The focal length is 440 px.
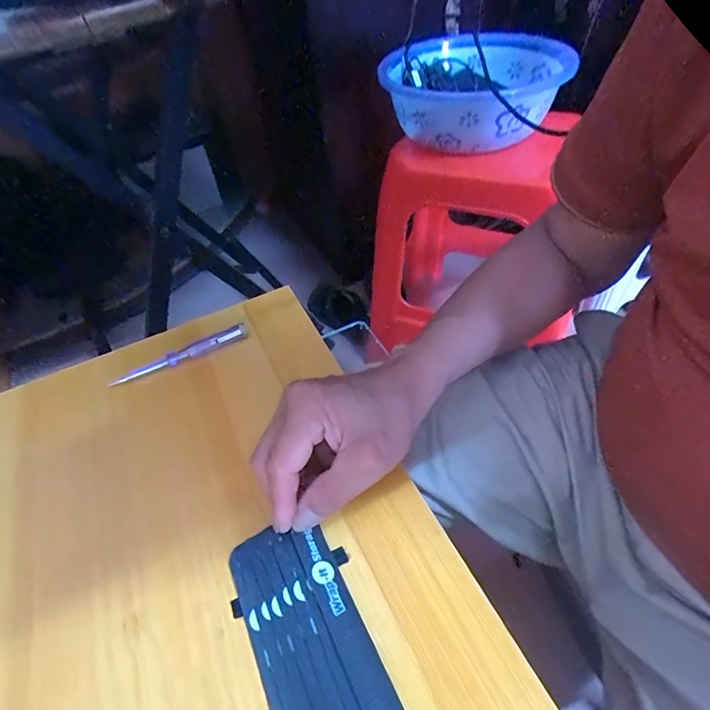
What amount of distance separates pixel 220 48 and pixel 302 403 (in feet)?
1.41

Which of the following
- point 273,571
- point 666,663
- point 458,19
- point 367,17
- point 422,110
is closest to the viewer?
point 273,571

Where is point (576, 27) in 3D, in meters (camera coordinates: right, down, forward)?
(0.557, -0.824, 1.107)

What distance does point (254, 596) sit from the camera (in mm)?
257

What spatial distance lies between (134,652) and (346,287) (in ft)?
3.34

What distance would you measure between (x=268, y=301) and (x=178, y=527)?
22.1 cm

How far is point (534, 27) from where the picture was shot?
3.436ft

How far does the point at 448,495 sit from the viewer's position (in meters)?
0.38

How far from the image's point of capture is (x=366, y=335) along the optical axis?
97.8 centimetres

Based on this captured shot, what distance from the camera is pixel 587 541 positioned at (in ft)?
1.20

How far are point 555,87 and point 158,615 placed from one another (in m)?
0.78

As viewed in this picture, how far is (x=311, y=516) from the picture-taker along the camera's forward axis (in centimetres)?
26.7

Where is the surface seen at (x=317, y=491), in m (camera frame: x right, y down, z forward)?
(-0.023, 0.083, 0.267)

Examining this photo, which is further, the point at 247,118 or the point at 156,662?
the point at 247,118

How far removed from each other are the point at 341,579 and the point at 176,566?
11.0 centimetres

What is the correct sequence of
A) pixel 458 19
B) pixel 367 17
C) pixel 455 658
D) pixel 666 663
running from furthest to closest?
pixel 458 19 > pixel 367 17 > pixel 666 663 > pixel 455 658

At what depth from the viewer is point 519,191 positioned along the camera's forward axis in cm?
74.0

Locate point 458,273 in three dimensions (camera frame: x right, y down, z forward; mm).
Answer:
(289, -226, 1230)

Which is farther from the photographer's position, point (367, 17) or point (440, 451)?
point (367, 17)

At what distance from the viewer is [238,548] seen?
277 millimetres

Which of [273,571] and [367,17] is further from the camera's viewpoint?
[367,17]

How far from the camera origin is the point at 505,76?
80.9cm

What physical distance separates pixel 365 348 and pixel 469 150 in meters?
0.46
